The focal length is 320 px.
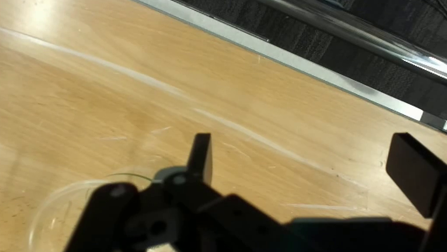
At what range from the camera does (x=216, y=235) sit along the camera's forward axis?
8.7cm

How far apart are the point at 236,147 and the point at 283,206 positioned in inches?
2.92

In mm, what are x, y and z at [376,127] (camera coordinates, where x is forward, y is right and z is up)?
(278, 138, -1)

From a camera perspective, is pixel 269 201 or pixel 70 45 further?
pixel 269 201

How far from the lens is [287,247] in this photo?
0.240 ft

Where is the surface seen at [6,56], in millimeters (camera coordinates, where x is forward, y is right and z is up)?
(281, -179, 57)

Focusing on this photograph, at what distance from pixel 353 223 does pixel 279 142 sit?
198 mm

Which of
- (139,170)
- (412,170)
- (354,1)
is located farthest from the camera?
(354,1)

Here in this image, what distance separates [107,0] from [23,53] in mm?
84

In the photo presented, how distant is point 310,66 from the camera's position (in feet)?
0.974

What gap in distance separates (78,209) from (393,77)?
1117 mm

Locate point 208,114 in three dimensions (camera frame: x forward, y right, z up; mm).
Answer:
(284, -13, 10)

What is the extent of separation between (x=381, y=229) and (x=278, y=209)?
22.2 cm

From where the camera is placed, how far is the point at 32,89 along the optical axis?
0.286 m

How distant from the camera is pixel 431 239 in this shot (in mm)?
73

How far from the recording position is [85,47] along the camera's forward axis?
27.6 cm

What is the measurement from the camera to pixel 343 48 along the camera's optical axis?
1.096m

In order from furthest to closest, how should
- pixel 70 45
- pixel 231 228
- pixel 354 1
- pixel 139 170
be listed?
pixel 354 1, pixel 139 170, pixel 70 45, pixel 231 228

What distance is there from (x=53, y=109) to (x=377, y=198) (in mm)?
305

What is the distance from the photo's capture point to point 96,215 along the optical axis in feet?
0.309

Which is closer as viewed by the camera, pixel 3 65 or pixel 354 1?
pixel 3 65

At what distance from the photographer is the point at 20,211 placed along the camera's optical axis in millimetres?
315
